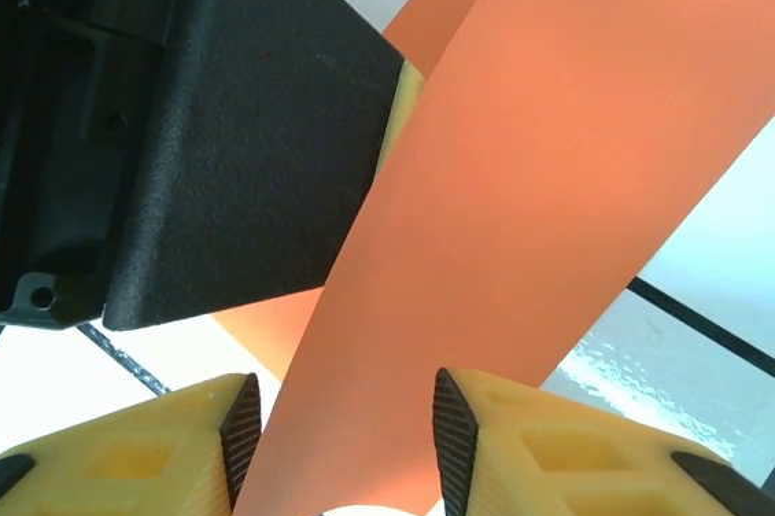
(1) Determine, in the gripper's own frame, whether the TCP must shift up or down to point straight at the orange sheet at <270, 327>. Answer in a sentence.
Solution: To aim directly at the orange sheet at <270, 327>, the end effector must shift, in its own frame, down.
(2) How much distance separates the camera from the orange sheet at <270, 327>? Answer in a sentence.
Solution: From the lens, the orange sheet at <270, 327> is about 15.6 cm away.
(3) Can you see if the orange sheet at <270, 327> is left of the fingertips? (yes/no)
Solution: Yes
